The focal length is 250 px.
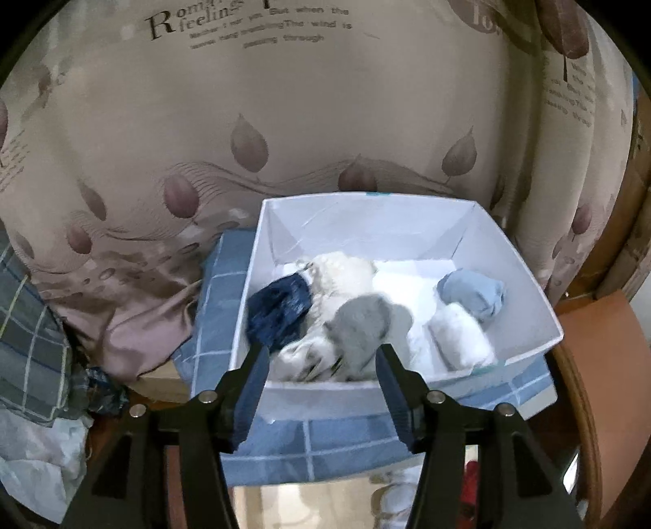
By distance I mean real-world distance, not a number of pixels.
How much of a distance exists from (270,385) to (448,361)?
206 mm

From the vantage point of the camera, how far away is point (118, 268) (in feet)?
1.33

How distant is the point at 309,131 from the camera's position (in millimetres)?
267

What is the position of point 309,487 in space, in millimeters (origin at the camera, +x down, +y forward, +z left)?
(298, 268, 17)

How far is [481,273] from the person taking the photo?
300 mm

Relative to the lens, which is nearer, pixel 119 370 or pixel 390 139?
pixel 390 139

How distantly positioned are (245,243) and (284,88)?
0.840 feet

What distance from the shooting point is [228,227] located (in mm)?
437

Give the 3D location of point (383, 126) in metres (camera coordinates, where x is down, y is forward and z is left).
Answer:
(-0.186, 0.256, -0.076)

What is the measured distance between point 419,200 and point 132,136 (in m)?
0.40

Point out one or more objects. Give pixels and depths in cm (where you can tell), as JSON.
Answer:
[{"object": "grey rolled garment", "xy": [360, 326]}, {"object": "white box", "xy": [525, 281], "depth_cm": 21.1}, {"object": "blue checked cushion", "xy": [309, 444], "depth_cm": 20.3}, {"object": "leaf-patterned curtain", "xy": [285, 122], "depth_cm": 25.6}]

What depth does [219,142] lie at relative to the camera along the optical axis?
278 mm

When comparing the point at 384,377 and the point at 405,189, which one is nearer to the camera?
the point at 384,377

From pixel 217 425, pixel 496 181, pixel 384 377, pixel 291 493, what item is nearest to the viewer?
pixel 217 425

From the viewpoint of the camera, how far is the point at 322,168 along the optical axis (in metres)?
0.32

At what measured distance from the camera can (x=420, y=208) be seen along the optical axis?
30.6 cm

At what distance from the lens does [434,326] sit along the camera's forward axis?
275mm

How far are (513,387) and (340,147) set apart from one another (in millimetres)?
376
